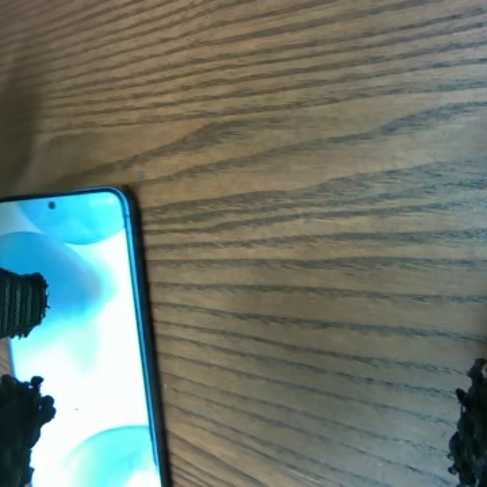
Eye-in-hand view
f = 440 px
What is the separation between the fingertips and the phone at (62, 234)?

About 128mm

